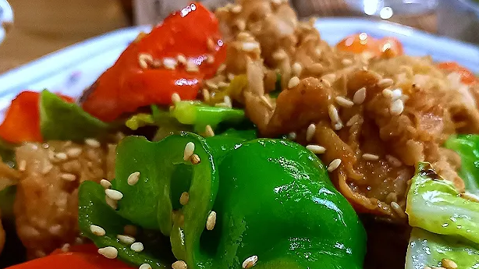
est. distance the green bell pepper slice @ (x=235, y=218) to point (x=321, y=213): 1.5 centimeters
camera range to the green bell pepper slice @ (x=235, y=218): 18.4 centimeters
lens-to-point (x=260, y=236) distance: 18.3 centimeters
point (x=321, y=213) depth estimate: 18.4 centimeters
point (x=242, y=127) z distance from camera: 21.2 centimeters
point (x=360, y=161) camera depth: 20.2 centimeters
distance point (x=242, y=127) to point (x=260, y=236): 3.7 centimeters
